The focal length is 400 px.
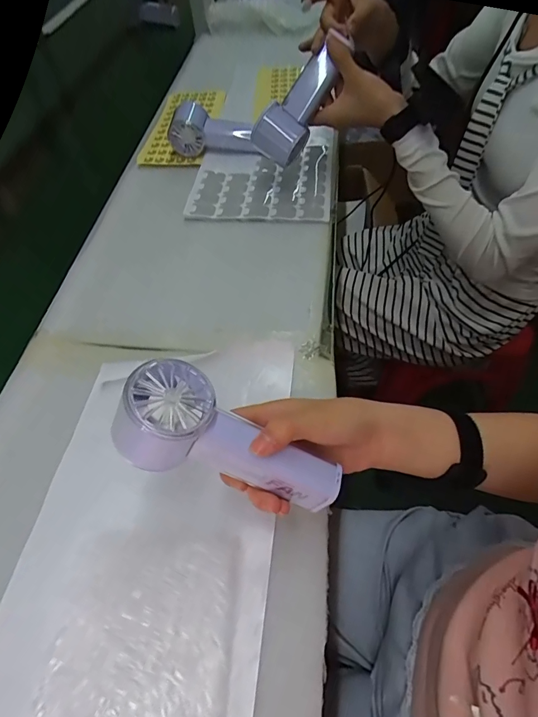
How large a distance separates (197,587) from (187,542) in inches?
1.23

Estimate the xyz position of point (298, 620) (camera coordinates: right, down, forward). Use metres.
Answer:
(0.021, 0.187, 0.289)

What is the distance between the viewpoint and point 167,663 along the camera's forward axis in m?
0.268

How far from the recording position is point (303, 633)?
0.935 feet

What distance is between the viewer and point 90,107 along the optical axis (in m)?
1.171

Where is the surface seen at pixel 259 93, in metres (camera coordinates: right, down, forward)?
(-0.018, -0.518, 0.790)

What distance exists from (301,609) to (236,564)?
5.6 cm

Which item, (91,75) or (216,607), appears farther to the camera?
(91,75)

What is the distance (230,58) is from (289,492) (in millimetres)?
939

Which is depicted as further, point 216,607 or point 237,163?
point 237,163

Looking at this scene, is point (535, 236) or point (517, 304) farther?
point (517, 304)

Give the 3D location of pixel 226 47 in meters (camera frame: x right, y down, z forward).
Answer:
(-0.089, -0.662, 0.859)

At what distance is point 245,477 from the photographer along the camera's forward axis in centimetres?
27.4

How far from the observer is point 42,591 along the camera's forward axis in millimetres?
296

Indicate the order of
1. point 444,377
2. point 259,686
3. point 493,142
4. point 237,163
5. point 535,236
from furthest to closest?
point 444,377 > point 237,163 > point 493,142 > point 535,236 > point 259,686

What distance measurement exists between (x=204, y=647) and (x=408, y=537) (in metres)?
0.303

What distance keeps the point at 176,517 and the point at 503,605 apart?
0.802 feet

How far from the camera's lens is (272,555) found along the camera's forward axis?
31.0cm

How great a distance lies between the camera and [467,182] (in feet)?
1.915

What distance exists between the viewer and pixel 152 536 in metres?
0.310

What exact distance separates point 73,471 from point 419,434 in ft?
0.946

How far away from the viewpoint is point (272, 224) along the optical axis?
532 millimetres

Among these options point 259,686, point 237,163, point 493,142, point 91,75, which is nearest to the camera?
point 259,686
